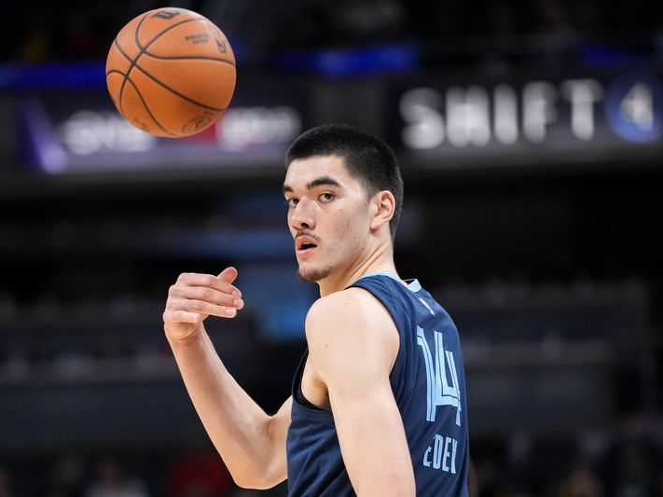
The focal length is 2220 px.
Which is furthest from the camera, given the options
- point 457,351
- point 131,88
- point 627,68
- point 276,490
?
point 627,68

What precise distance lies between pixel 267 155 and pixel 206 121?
2201cm

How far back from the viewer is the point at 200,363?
6395 millimetres

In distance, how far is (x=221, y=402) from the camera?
647cm

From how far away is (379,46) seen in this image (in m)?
29.3

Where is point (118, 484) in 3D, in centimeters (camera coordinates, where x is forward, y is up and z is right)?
(2347, -250, -225)

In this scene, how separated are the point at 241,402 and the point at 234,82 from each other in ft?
5.02

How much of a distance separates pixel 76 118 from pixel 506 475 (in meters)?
9.94

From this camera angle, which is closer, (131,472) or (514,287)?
(131,472)

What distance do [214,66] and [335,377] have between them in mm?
2685

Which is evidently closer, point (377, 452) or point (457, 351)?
point (377, 452)

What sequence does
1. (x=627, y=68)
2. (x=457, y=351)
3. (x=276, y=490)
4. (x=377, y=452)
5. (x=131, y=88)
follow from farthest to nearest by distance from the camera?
(x=627, y=68) → (x=276, y=490) → (x=131, y=88) → (x=457, y=351) → (x=377, y=452)

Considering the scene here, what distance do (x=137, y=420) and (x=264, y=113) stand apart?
18.7 ft

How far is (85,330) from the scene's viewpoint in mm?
28445

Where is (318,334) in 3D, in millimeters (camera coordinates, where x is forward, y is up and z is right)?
(4906, -190, -29)

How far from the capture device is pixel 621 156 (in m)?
28.1

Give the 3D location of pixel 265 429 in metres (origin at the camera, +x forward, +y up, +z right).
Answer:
(6.57, -0.54, -0.20)

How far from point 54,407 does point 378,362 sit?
20.7 metres

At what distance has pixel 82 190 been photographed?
31399 millimetres

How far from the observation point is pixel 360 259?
5.66m

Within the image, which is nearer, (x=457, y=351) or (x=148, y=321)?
(x=457, y=351)

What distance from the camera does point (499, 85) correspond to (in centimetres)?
2789

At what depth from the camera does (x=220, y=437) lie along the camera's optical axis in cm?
648
